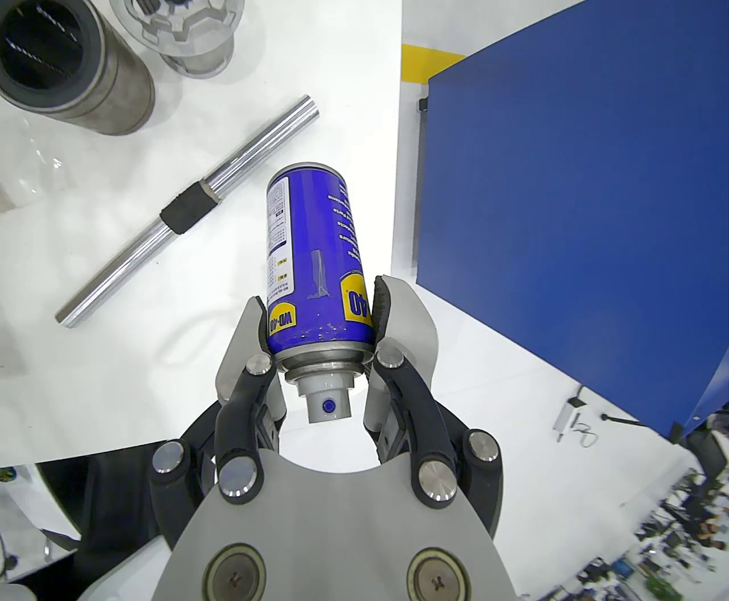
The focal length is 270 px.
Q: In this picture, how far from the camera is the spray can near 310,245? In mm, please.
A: 111 millimeters
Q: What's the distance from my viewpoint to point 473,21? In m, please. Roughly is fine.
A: 0.87 meters
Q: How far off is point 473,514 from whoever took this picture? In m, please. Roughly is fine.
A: 0.05 meters
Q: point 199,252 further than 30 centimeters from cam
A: no
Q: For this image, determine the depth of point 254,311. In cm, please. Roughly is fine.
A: 11 centimeters
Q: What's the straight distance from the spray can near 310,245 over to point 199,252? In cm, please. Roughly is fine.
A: 13 centimeters
